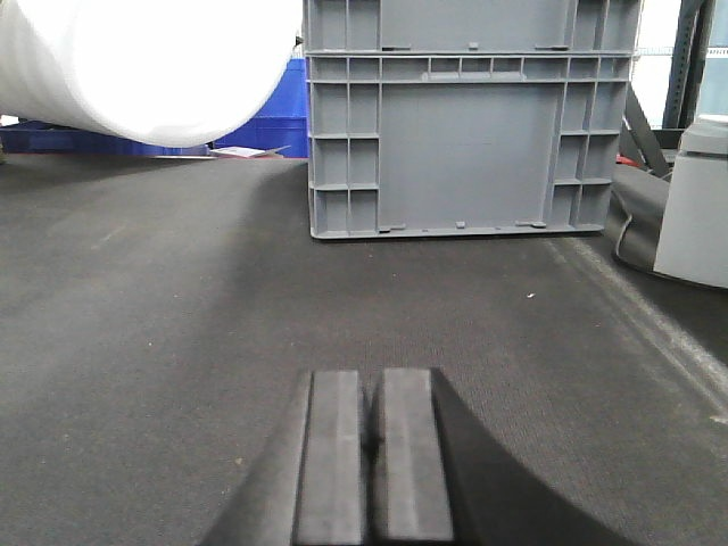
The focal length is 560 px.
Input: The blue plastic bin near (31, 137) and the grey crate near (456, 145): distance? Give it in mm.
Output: around 1044 millimeters
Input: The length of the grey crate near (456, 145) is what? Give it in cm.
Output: around 39.2 centimeters
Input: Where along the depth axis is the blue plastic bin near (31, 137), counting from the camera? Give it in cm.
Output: around 129.5 centimeters
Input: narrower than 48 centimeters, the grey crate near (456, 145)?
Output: yep
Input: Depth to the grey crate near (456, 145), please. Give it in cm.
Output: around 72.7 centimeters
